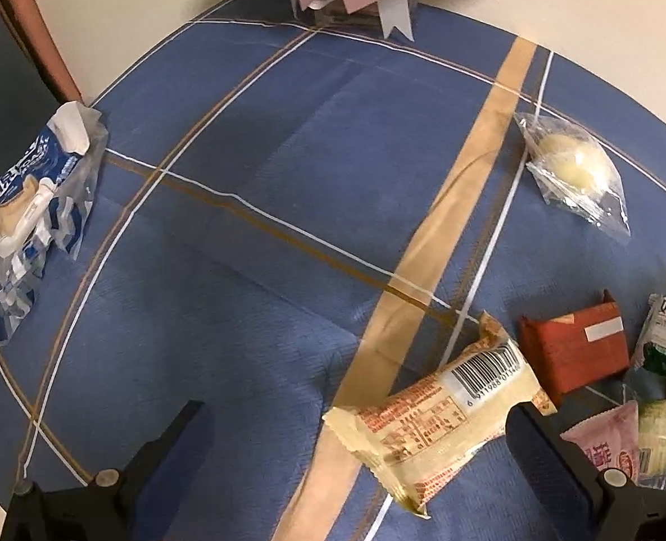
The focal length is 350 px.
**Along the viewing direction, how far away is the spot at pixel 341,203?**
21.2 cm

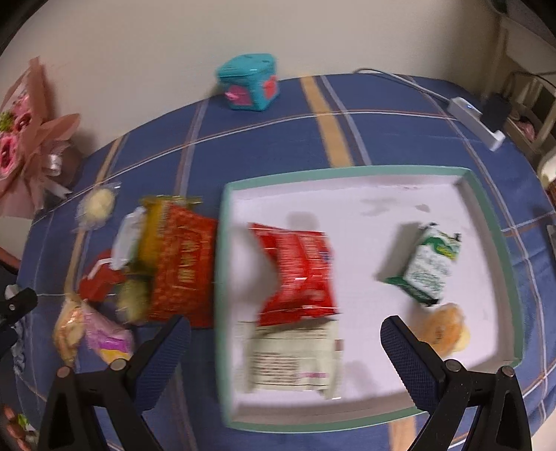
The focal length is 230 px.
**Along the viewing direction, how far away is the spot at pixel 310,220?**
23.1 cm

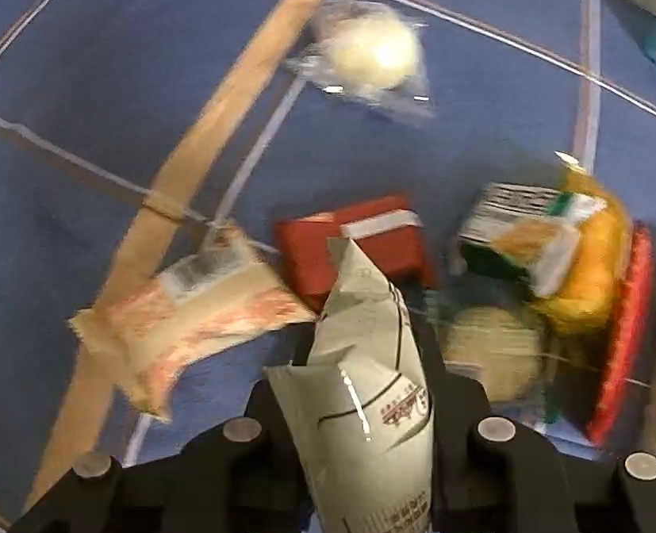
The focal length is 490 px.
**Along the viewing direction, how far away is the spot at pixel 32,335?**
22.8 cm

